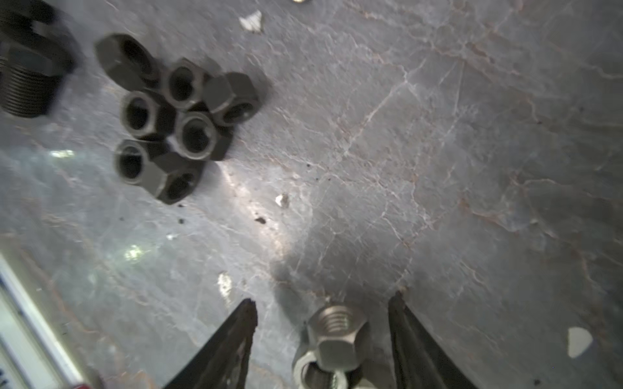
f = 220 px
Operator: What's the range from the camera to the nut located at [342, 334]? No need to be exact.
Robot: Around 85 mm.
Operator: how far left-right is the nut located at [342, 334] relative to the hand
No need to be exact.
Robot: Right: 10 mm.
